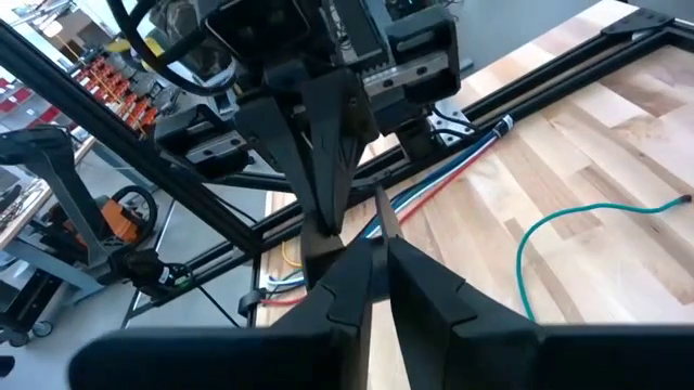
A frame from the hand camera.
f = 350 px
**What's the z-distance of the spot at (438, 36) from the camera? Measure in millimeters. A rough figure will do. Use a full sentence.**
The estimated depth of the spot at (438, 36) from the camera is 192 millimeters.

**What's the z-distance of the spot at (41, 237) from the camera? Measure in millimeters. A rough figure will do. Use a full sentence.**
The estimated depth of the spot at (41, 237) from the camera is 2562 millimeters.

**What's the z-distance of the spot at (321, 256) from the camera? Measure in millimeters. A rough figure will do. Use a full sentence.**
The estimated depth of the spot at (321, 256) from the camera is 155 millimeters.

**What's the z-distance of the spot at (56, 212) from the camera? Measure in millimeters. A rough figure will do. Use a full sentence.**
The estimated depth of the spot at (56, 212) from the camera is 2645 millimeters.

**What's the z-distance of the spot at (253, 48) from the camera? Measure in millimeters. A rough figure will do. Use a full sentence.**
The estimated depth of the spot at (253, 48) from the camera is 193 millimeters.

